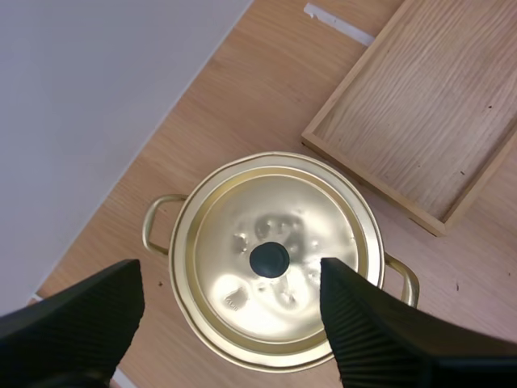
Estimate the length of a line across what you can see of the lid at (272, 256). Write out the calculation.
Real size ~ 16.9 cm
Endpoints: (211, 348), (332, 169)
Size in the image = sqrt((332 - 211)**2 + (348 - 169)**2) = 216 px
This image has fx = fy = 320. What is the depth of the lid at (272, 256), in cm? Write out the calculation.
Depth = focal length * real size / size in the image = 320 * 16.9 / 216 = 25.0 cm
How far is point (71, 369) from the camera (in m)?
0.076
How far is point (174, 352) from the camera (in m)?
0.324
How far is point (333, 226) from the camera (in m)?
0.244
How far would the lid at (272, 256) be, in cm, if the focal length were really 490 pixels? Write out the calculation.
Depth = focal length * real size / size in the image = 490 * 16.9 / 216 = 38.3 cm
